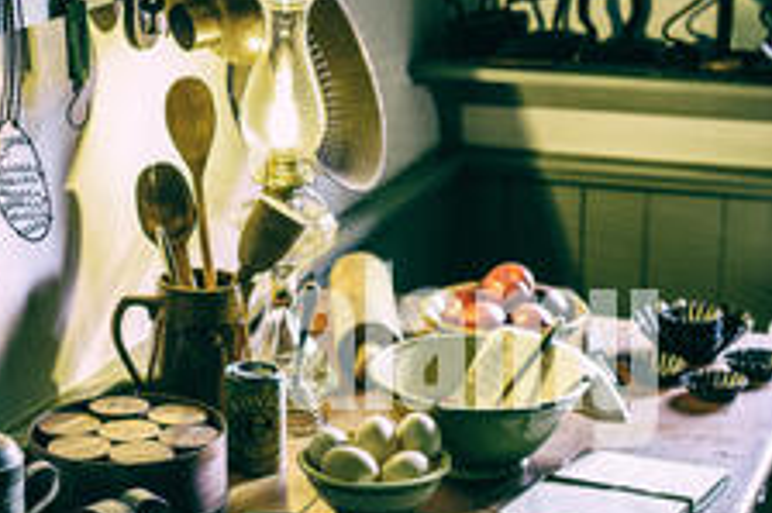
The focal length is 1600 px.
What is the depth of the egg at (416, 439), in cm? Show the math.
Edge pixels: (424, 412), (424, 456)
Real size parallel to the image plane ≈ 5.7 cm
Size in pixels = 456 - 412 = 44 px
Depth = focal length × real size / size in pixels = 1600 × 5.7 / 44 = 207.3 cm
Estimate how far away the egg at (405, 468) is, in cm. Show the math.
Edge pixels: (380, 466), (430, 466)
Real size parallel to the image plane ≈ 6.2 cm
Size in pixels = 430 - 380 = 50 px
Depth = focal length × real size / size in pixels = 1600 × 6.2 / 50 = 198.4 cm
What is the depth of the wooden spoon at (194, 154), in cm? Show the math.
Edge pixels: (203, 78), (203, 284)
Real size parallel to the image plane ≈ 27.7 cm
Size in pixels = 284 - 78 = 206 px
Depth = focal length × real size / size in pixels = 1600 × 27.7 / 206 = 215.1 cm
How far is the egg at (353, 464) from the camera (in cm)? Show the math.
Edge pixels: (320, 462), (379, 468)
Real size parallel to the image plane ≈ 7.3 cm
Size in pixels = √((379 - 320)² + (468 - 462)²) = 59 px
Depth = focal length × real size / size in pixels = 1600 × 7.3 / 59 = 198.0 cm
